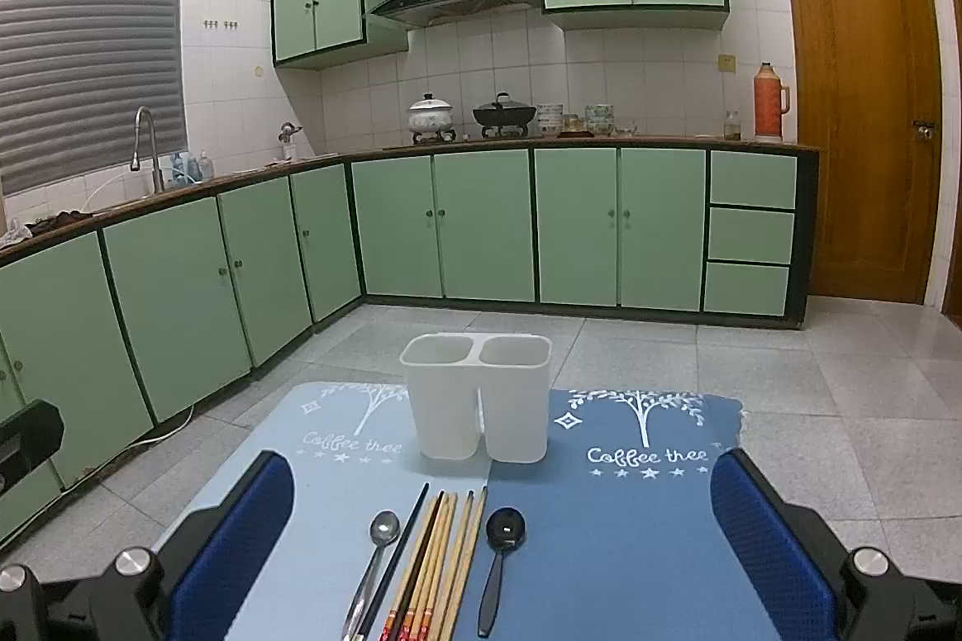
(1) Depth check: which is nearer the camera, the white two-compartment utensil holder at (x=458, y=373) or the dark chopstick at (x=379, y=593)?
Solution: The dark chopstick.
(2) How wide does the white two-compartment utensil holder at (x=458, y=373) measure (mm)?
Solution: 142 mm.
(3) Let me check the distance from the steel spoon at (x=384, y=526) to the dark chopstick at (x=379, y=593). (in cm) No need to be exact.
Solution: 8 cm.
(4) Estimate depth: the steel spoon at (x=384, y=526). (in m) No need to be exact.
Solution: 0.43 m.
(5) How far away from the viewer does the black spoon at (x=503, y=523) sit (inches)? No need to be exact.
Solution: 17 in.
